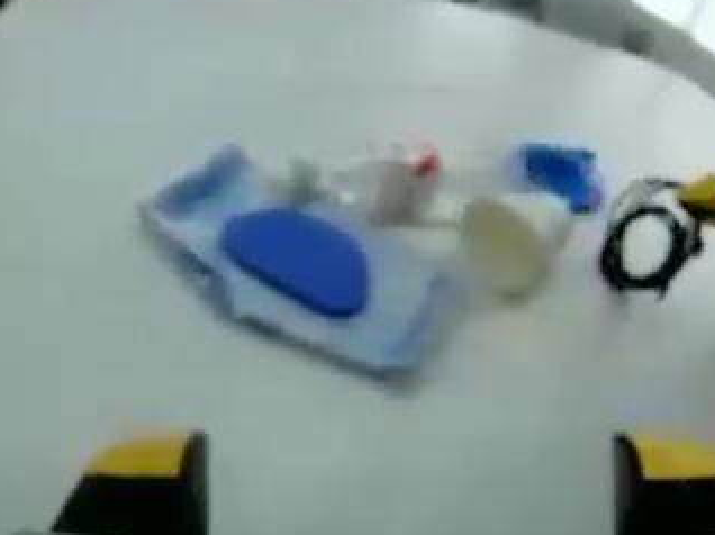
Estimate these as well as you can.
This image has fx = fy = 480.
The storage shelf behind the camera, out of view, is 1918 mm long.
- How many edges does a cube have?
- Twelve edges
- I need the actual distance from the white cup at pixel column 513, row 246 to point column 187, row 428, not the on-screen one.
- Approx. 25 centimetres.
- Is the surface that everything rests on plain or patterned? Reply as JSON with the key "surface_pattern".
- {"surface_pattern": "plain"}
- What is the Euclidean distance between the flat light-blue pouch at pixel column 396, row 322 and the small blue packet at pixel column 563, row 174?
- Approx. 29 centimetres.
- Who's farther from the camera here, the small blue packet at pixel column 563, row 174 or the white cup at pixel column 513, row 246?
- The small blue packet.
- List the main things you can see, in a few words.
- Light-blue pack, pale cup, blue packet, black cable, clear item with red part
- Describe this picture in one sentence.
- A blurry view of a white surface holding a light-blue pack with a dark blue lid, a pale cup lying on its side, a small blue packet and a coiled black cable, with yellow and black gripper tips at the bottom corners.
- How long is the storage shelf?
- The storage shelf is 1918 mm long.
